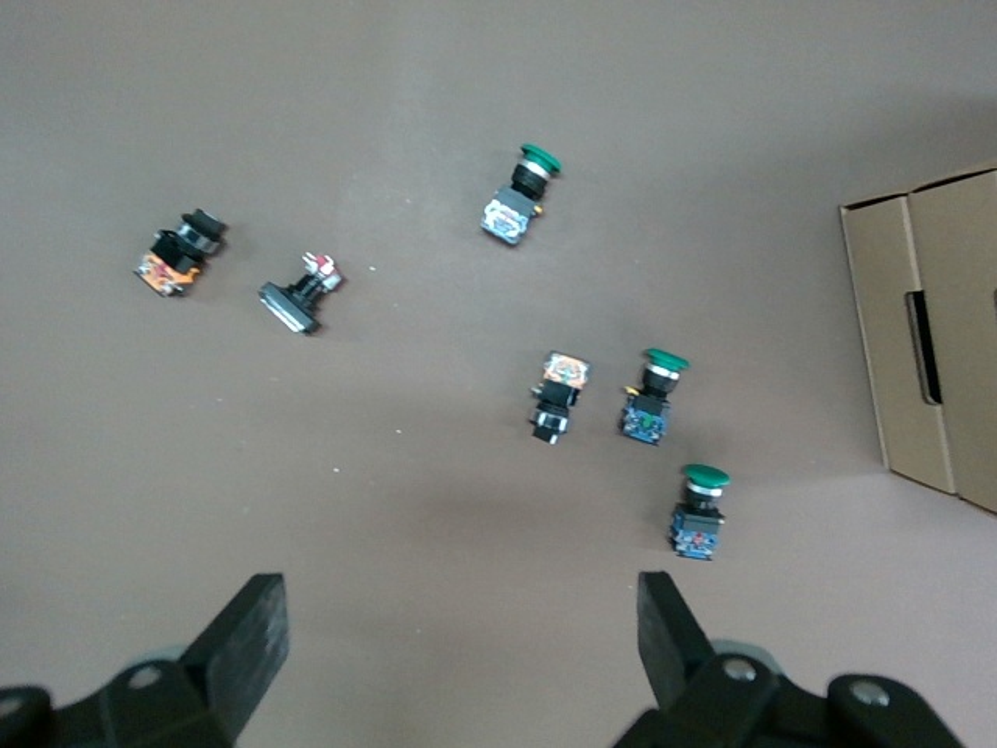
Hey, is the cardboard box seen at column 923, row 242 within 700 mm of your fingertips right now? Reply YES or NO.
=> YES
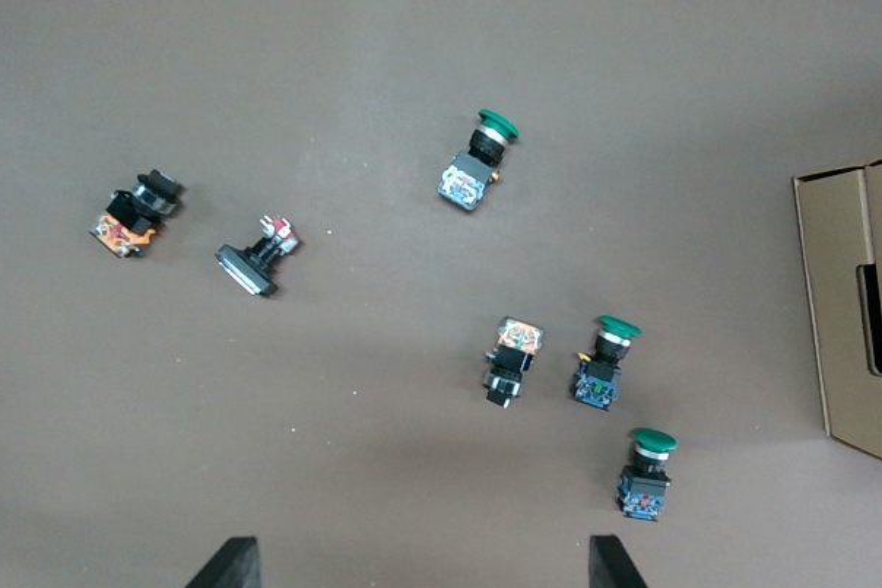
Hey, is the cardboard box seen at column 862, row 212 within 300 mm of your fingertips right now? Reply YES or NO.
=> NO
